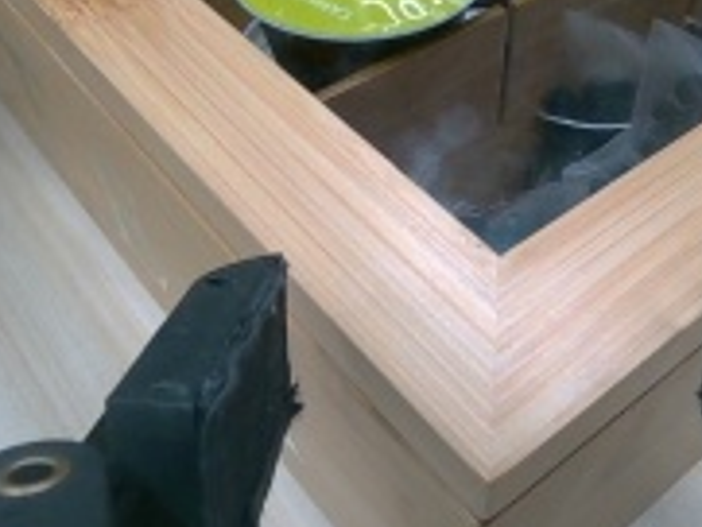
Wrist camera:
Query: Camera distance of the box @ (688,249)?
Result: Roughly 0.113 meters from the viewpoint.
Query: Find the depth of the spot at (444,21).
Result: I'd say 0.160 meters.
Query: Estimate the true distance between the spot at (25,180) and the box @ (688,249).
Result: I get 0.202 meters.
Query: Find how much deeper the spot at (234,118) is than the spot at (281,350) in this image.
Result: The spot at (234,118) is farther by 0.036 meters.
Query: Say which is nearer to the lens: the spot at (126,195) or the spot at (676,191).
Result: The spot at (676,191), it seems.
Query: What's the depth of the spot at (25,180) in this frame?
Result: 0.255 meters.
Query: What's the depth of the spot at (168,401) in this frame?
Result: 0.069 meters.
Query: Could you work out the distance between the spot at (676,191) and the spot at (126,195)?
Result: I'd say 0.115 meters.
